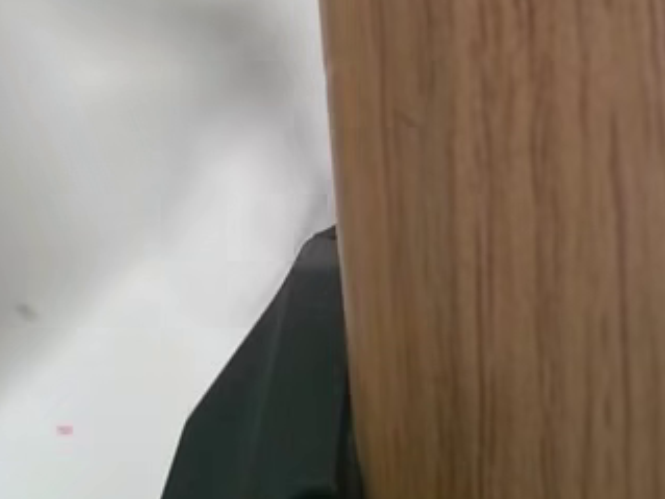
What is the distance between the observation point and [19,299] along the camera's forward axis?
211mm

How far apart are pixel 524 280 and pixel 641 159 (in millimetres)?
11

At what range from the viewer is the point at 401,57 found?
0.053 m

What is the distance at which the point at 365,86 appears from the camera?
5.5cm

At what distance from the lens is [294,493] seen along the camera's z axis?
0.059m

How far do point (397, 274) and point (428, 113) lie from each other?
11 millimetres

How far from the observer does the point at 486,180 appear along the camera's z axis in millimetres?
53

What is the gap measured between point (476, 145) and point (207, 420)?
0.032 m

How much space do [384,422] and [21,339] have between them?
171 mm

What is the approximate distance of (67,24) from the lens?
250mm

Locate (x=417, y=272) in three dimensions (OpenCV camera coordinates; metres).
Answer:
(0.006, 0.001, 0.055)

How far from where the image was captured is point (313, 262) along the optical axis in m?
0.083

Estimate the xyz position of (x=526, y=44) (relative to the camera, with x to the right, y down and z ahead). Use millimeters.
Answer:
(12, -13, 51)

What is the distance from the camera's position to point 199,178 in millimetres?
292

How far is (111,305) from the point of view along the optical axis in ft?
0.786

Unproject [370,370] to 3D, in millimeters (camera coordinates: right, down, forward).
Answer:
(3, 8, 58)
